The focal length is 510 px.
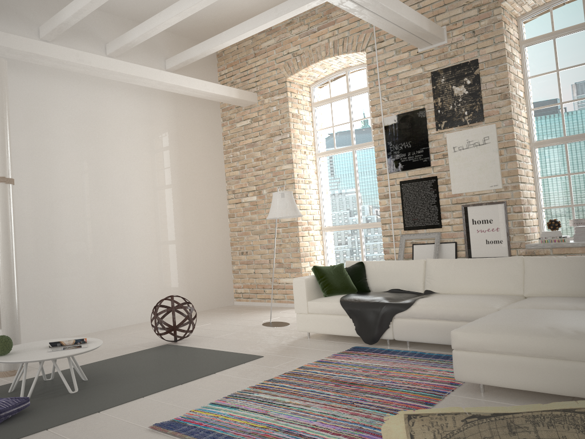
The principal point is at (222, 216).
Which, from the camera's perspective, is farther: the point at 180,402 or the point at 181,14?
the point at 181,14

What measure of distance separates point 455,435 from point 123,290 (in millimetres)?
5751

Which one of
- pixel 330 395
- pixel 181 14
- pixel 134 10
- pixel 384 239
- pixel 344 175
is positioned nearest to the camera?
pixel 330 395

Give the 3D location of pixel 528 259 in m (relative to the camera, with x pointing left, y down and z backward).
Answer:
(-2.87, 0.40, -4.78)

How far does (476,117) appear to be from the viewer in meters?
6.28

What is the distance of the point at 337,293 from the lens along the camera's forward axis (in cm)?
558

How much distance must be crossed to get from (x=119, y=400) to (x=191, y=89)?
5.21m

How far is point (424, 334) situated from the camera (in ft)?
15.2

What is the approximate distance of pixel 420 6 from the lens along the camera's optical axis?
22.2 ft

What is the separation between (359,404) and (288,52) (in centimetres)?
636

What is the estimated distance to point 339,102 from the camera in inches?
333

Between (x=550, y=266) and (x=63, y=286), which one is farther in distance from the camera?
(x=63, y=286)

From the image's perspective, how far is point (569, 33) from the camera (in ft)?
20.2

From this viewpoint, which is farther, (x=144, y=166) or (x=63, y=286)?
(x=144, y=166)

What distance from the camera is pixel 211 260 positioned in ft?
29.3

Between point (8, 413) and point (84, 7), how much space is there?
187 inches

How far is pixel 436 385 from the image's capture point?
359 centimetres

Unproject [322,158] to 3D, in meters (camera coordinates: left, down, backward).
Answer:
(-1.71, -1.00, -8.70)

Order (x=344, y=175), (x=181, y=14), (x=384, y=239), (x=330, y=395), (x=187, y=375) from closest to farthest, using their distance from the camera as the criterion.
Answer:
(x=330, y=395)
(x=187, y=375)
(x=181, y=14)
(x=384, y=239)
(x=344, y=175)

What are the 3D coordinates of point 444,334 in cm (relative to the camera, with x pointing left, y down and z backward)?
(-196, 104, -451)

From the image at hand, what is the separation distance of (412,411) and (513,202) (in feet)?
14.5

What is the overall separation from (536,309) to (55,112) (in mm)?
6087

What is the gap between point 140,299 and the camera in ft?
25.6
